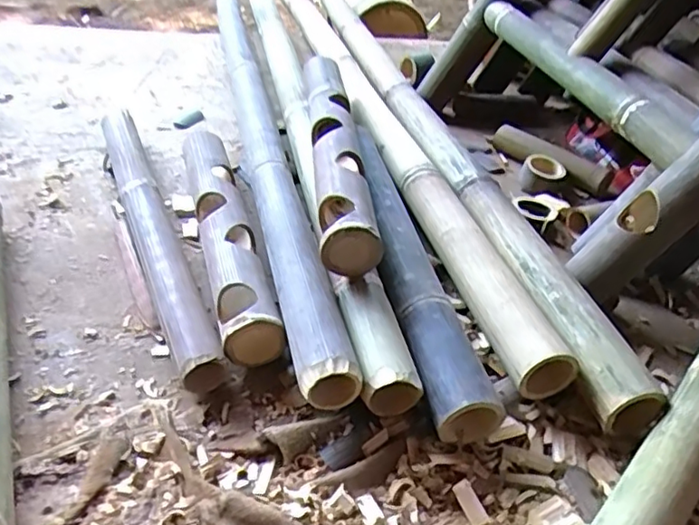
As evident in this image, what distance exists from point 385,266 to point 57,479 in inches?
17.29

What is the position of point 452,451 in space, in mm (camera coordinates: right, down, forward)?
(111, 203, 653)

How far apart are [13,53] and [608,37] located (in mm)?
1133

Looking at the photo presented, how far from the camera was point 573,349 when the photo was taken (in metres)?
0.71

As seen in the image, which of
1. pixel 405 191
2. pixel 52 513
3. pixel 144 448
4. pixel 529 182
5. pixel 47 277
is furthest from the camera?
pixel 529 182

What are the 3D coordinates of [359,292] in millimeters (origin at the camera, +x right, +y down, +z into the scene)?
(12, 37, 749)

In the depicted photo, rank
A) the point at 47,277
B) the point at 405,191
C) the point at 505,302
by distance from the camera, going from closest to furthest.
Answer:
1. the point at 505,302
2. the point at 47,277
3. the point at 405,191

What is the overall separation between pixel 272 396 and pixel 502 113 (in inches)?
35.83

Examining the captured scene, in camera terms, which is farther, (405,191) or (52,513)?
(405,191)

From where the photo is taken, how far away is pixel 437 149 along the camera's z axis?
1042 millimetres

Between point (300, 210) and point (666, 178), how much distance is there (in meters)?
0.49

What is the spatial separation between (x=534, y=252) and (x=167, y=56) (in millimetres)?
1051

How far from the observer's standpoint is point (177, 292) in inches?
29.28

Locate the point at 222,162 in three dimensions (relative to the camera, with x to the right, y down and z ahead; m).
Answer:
(-0.206, -0.162, 0.982)

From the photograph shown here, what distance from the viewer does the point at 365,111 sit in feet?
3.72

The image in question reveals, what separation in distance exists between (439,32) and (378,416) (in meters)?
1.89

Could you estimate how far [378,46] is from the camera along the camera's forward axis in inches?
62.16

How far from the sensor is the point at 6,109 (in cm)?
115.2

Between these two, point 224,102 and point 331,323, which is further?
point 224,102

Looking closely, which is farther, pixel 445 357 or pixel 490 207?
pixel 490 207

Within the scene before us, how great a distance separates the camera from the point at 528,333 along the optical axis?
0.69 metres

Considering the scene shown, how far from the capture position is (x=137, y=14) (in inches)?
79.29

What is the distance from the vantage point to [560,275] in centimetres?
78.2
